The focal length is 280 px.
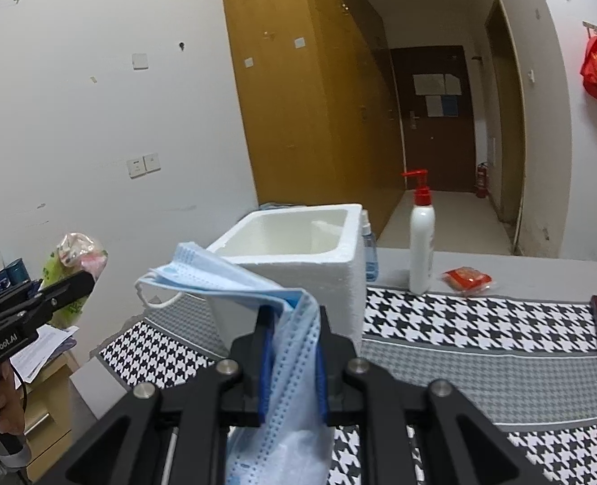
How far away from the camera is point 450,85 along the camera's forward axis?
9.157ft

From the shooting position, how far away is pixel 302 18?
3.780 ft

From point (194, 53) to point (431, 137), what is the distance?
10.434ft

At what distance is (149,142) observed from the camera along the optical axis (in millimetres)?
1095

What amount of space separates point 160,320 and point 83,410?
0.241 metres

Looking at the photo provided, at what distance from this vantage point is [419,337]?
0.340 meters

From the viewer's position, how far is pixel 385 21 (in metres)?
2.757

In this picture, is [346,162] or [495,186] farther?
[495,186]

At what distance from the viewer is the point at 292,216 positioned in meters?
0.408

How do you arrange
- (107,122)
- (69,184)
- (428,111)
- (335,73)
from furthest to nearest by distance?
(428,111) > (335,73) > (107,122) > (69,184)

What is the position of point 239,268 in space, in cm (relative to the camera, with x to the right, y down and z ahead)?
(-2.7, 1.2, 12.6)

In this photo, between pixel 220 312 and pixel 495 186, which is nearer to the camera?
pixel 220 312

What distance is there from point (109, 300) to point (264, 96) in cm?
139.4

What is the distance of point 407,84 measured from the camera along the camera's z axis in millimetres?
3080

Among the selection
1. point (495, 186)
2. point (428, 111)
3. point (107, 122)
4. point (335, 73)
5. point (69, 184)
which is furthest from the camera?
point (428, 111)

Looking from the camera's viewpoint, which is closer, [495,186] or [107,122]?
[107,122]

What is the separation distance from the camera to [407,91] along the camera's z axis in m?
3.131

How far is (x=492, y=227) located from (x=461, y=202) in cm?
82.5

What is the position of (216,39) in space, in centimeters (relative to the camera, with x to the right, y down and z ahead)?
(-50.0, -126.5, 131.5)

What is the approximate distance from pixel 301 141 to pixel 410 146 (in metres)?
2.599

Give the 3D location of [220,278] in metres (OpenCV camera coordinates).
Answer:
(-0.036, 0.017, 0.124)

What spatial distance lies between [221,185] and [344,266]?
1.432 m

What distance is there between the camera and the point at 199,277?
0.125 meters
